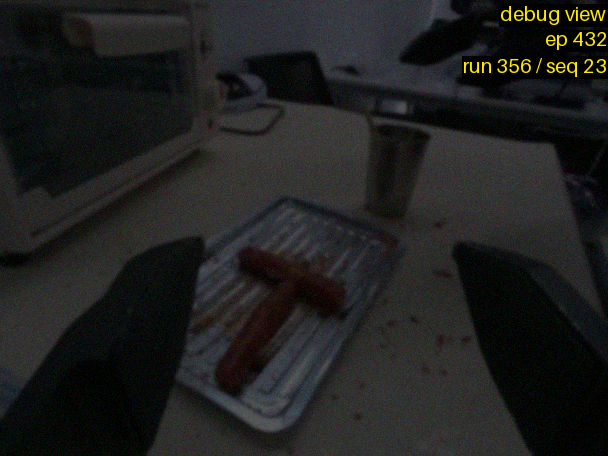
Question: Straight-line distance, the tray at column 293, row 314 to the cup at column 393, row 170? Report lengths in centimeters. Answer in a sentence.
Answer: That's roughly 18.8 cm.

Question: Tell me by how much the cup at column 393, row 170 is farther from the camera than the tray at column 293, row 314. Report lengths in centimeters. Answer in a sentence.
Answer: The cup at column 393, row 170 sits 11.2 cm further back.

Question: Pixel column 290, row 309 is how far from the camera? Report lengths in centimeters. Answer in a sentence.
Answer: The camera is 26.2 cm from pixel column 290, row 309.

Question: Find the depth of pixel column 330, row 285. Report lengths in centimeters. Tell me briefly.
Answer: About 26.3 cm from the camera.

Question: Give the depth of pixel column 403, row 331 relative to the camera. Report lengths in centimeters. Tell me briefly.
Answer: 25.1 cm from the camera.

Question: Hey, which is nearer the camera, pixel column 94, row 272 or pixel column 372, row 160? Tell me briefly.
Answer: pixel column 94, row 272

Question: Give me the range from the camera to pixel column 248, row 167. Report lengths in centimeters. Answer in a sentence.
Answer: It's roughly 49.0 cm from the lens.

